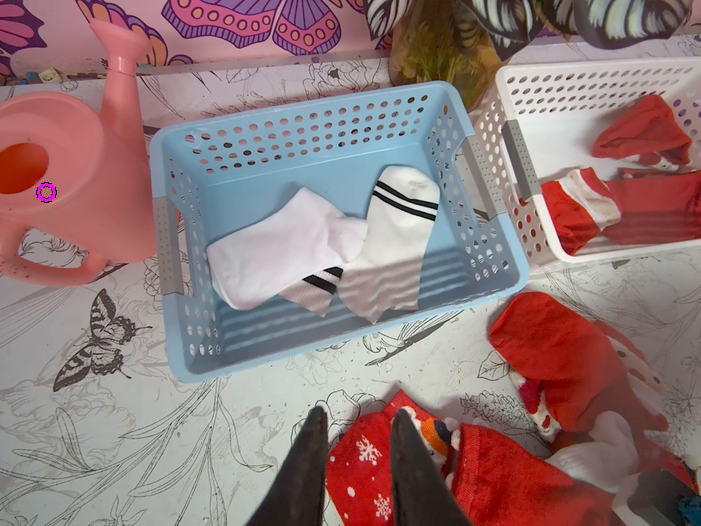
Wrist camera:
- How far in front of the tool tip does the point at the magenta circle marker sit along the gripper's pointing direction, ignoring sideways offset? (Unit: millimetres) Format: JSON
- {"estimate_mm": 139}
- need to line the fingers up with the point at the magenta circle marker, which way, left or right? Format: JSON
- {"estimate": "left"}
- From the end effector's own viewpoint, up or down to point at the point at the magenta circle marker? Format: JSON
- {"estimate": "up"}
